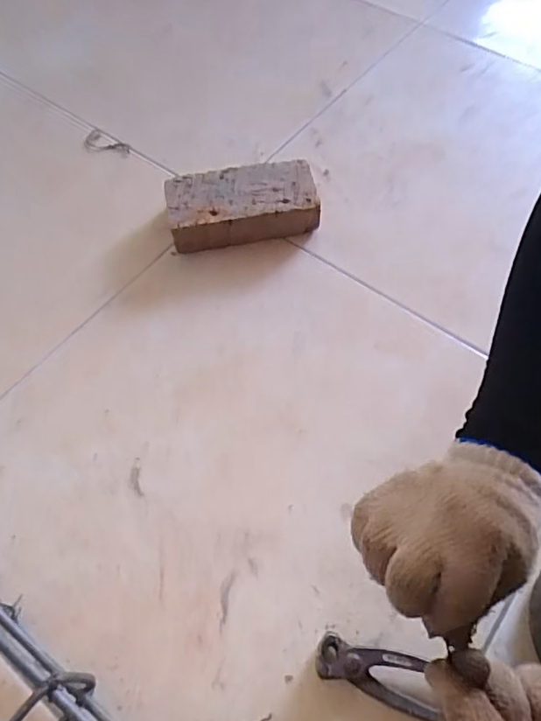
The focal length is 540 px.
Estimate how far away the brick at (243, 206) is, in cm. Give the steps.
Endpoints: (167, 219), (318, 194)
Real size ≈ 18.1 cm
Size in pixels = √((318 − 167)² + (219 − 194)²) = 153 px
Depth = focal length × real size ÷ size in pixels = 540 × 18.1 ÷ 153 = 63.9 cm
